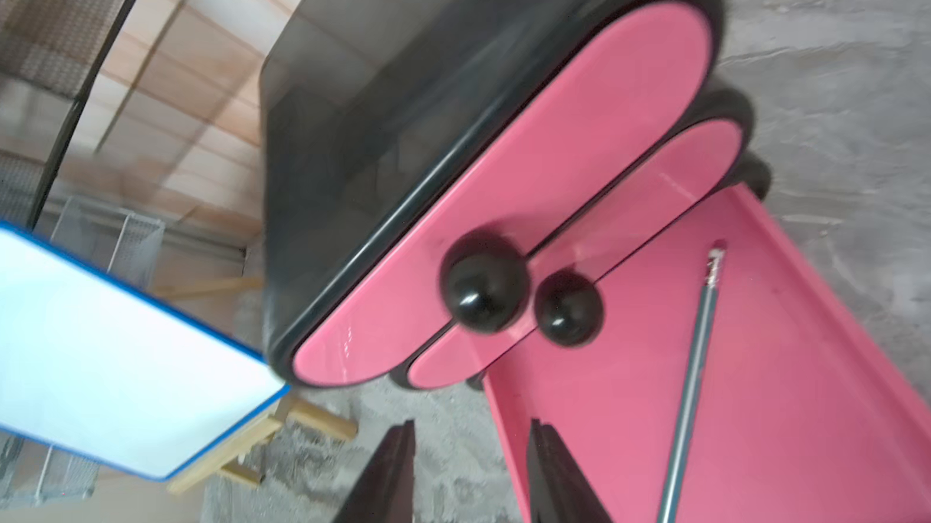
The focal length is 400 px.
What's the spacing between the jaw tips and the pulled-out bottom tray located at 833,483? 6.8 in
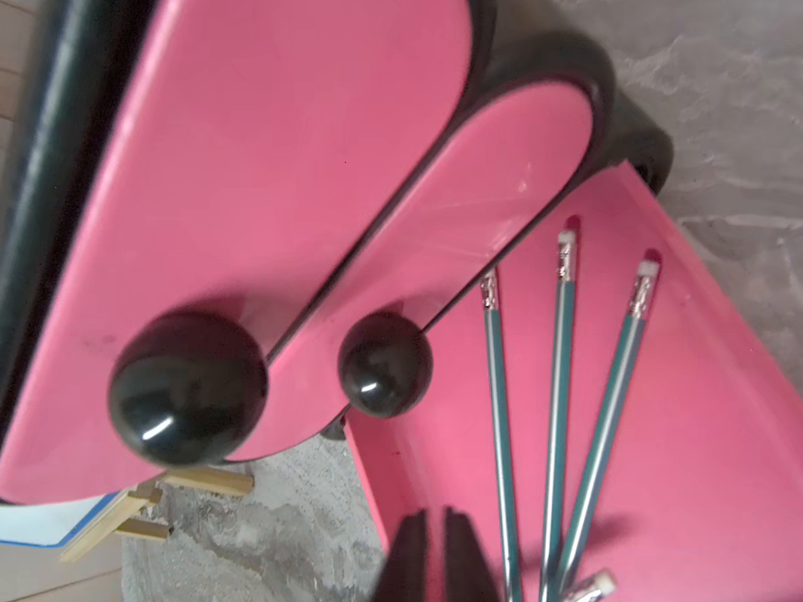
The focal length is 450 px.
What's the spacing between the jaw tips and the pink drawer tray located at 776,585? 4.8 in
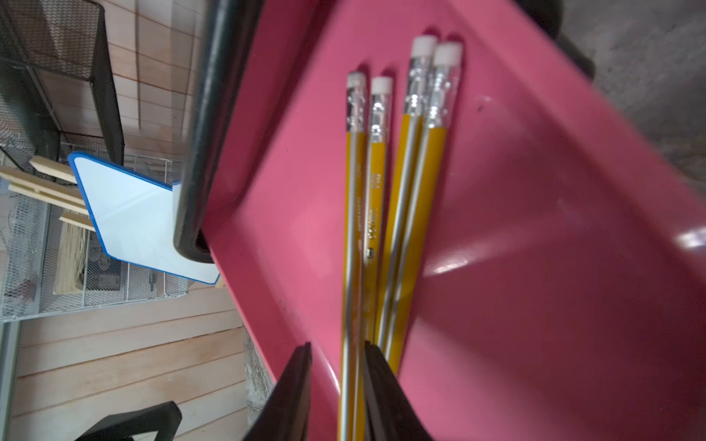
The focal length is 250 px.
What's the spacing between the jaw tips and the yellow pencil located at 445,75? 3.8 in
